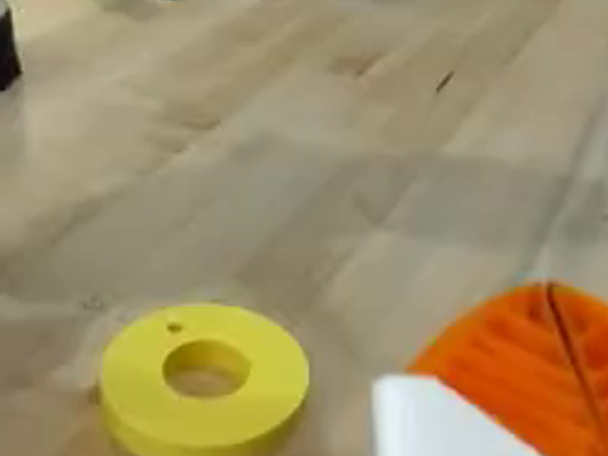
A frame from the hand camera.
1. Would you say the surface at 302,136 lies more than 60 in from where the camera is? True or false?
false
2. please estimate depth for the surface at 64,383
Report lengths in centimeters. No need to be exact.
Around 39 cm.
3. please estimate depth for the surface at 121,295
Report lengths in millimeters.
It's 447 mm away.
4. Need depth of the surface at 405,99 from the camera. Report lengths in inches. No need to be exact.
It's about 26 in away.
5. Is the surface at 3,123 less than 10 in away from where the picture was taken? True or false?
false
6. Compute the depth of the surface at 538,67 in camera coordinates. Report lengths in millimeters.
Roughly 741 mm from the viewpoint.
